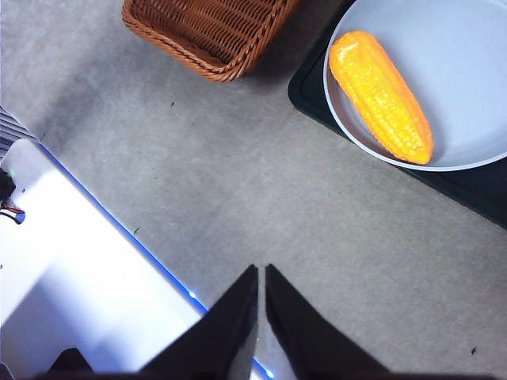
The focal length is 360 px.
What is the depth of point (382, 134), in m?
0.300
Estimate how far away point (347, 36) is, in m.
0.315
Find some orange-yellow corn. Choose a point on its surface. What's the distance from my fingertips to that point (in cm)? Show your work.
Where the fingertips would meet: at (262, 274), depth ≈ 12.3 cm
Orange-yellow corn: at (381, 94), depth ≈ 29.5 cm
Forward = object depth − fingertip depth = 29.5 − 12.3 = 17.2 cm
Right of the fingertips ≈ 9.9 cm
Down from the fingertips ≈ -10.8 cm
Straight-line distance = √(forward² + right² + down²) = √(17.2² + 9.9² + (-10.8)²) = 22.6 cm
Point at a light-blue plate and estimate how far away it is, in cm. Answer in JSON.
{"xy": [466, 80], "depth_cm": 31.4}
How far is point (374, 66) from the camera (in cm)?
30.1
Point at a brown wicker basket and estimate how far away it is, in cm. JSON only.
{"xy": [206, 31], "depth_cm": 42.7}
